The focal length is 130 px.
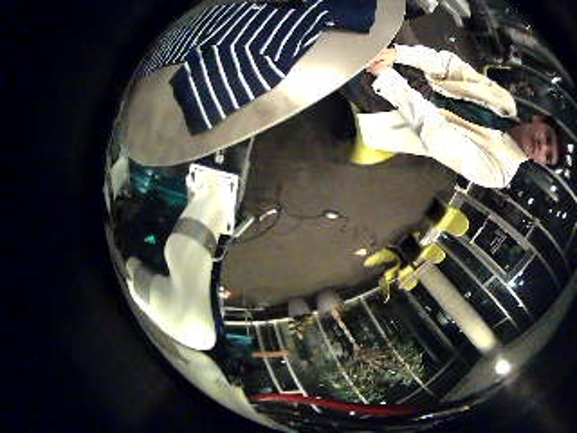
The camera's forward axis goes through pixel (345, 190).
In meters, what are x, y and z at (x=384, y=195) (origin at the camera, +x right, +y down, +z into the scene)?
(0.475, 0.062, 1.624)

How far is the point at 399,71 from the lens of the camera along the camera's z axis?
413 mm

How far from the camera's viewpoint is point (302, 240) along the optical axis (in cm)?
141.7

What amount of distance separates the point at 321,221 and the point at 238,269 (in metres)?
1.280

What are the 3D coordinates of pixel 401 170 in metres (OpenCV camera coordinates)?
(0.651, -0.239, 1.529)

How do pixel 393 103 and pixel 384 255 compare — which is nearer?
pixel 393 103

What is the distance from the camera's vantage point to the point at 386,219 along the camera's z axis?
189.9 centimetres

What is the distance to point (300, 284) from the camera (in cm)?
187.6

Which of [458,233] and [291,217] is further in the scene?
[458,233]

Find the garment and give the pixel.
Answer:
(253,64)

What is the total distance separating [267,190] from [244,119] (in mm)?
954

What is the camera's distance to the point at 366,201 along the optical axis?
60.32 inches

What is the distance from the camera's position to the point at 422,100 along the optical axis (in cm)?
33.7

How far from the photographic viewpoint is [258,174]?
2.982 feet

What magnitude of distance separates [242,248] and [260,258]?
0.266 meters

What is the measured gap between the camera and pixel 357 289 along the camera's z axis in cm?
309.1

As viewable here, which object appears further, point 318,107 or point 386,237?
point 386,237

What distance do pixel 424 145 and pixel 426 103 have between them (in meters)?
0.138
